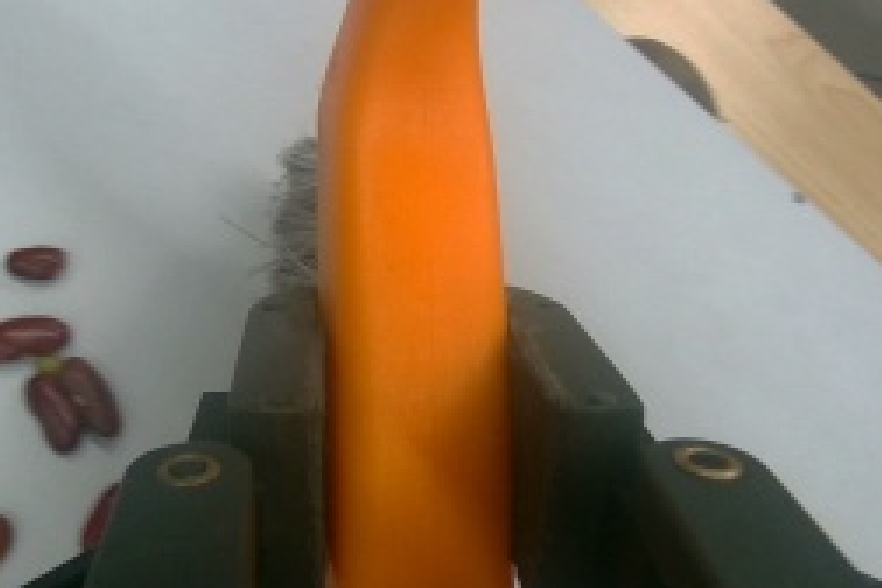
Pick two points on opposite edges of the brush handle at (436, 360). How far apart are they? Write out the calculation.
True size: about 1.9 cm
Edges: (331, 359), (506, 361)
Apparent size = sqrt((506 - 331)^2 + (361 - 359)^2) = 175 px
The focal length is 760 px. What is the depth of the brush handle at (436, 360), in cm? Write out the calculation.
Distance = focal length * true size / apparent size = 760 * 1.9 / 175 = 8.3 cm
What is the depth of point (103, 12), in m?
0.180
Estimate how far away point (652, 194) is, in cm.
22.3
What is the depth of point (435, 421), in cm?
7.9
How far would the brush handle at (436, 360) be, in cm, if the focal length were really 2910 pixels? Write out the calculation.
Distance = focal length * true size / apparent size = 2910 * 1.9 / 175 = 31.6 cm
